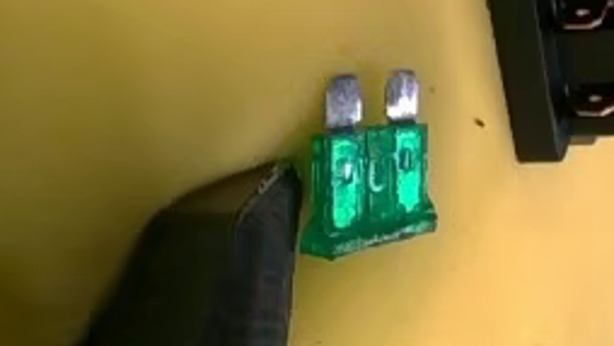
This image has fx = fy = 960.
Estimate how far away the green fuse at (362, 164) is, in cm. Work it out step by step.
Actual size: about 2.1 cm
Endpoints: (355, 77), (369, 246)
Apparent size = sqrt((369 - 355)^2 + (246 - 77)^2) = 170 px
Distance = focal length * actual size / apparent size = 960 * 2.1 / 170 = 11.9 cm
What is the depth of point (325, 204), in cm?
10.7
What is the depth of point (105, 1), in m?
0.079
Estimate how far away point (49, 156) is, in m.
0.074
